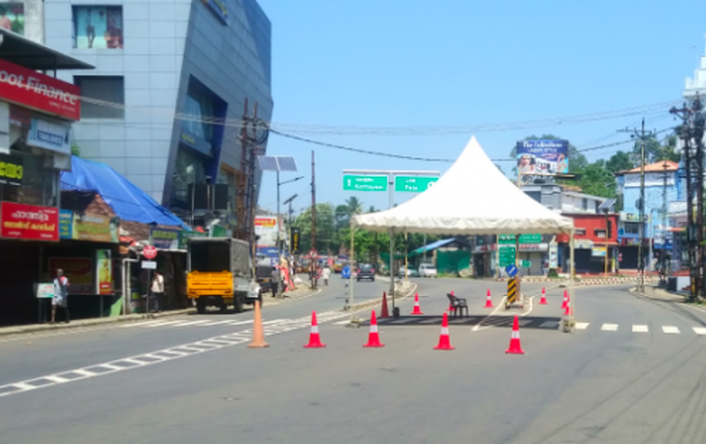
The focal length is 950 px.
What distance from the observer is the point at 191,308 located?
4180 centimetres

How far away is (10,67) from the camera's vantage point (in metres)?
31.4

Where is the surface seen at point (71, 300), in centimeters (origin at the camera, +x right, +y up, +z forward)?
(-1032, -295, 3656)

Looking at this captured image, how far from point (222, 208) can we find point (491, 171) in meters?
30.2

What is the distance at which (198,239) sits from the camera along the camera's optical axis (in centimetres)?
3849

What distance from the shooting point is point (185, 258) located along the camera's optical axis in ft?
143

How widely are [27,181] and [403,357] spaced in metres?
19.8

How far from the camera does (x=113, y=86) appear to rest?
54526 mm

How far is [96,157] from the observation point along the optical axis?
5423 cm

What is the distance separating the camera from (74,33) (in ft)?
180

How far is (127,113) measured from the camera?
54016mm

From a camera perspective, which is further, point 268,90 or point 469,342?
point 268,90

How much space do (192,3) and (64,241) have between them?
24.4 m

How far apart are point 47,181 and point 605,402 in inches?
1032

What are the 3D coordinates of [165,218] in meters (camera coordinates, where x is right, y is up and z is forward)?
(-8.67, 0.15, 45.77)

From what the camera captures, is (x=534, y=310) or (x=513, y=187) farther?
(x=534, y=310)

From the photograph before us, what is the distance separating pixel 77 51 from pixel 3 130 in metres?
25.3

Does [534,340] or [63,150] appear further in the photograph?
[63,150]

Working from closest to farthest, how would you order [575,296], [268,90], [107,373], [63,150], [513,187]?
[107,373] < [513,187] < [63,150] < [575,296] < [268,90]

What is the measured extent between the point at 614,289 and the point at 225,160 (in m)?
29.1

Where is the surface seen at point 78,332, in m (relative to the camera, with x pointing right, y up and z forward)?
(-7.97, -3.26, 28.93)

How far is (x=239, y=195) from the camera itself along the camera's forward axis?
189 feet

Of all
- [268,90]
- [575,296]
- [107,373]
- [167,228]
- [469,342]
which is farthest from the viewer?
[268,90]
